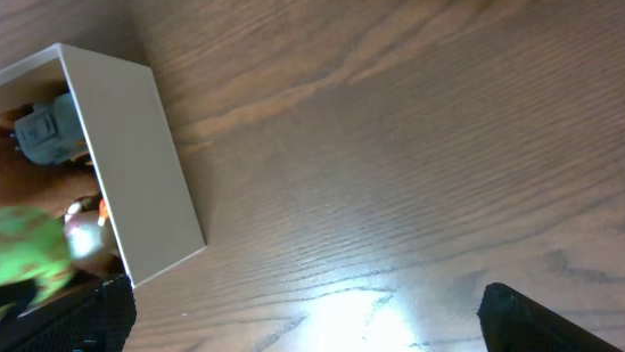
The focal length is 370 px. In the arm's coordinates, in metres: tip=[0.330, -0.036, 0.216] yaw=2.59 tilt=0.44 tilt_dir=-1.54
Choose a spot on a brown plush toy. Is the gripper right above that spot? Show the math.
Brown plush toy: at (2, 180)
Going straight down, the gripper lands at: (373, 196)
Offset right in the image ~ -0.310 m
Offset up in the image ~ 0.013 m
Image right, in the arm's axes = (cos(yaw), sin(yaw)) = (cos(2.59), sin(2.59)) = (-0.852, 0.524)
Image up, in the arm's axes = (-sin(yaw), cos(yaw)) = (-0.524, -0.852)
Move = offset right * image right + offset up * image up = -0.310 * (-0.852, 0.524) + 0.013 * (-0.524, -0.852) = (0.257, -0.174) m
New position = tip + move = (0.330, -0.036) + (0.257, -0.174) = (0.587, -0.210) m
Distance to move = sqrt(0.257**2 + (-0.174)**2) = 0.310 m
Lined up (within 0.02 m)? 0.310 >= 0.02, so no
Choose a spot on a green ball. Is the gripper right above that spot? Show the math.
Green ball: at (9, 250)
Going straight down, the gripper lands at: (373, 196)
Offset right in the image ~ -0.273 m
Offset up in the image ~ -0.040 m
Image right, in the arm's axes = (cos(yaw), sin(yaw)) = (cos(2.59), sin(2.59)) = (-0.852, 0.524)
Image up, in the arm's axes = (-sin(yaw), cos(yaw)) = (-0.524, -0.852)
Move = offset right * image right + offset up * image up = -0.273 * (-0.852, 0.524) + (-0.040) * (-0.524, -0.852) = (0.254, -0.109) m
New position = tip + move = (0.330, -0.036) + (0.254, -0.109) = (0.584, -0.145) m
Distance to move = sqrt(0.254**2 + (-0.109)**2) = 0.276 m
Lined up (within 0.02 m)? 0.276 >= 0.02, so no
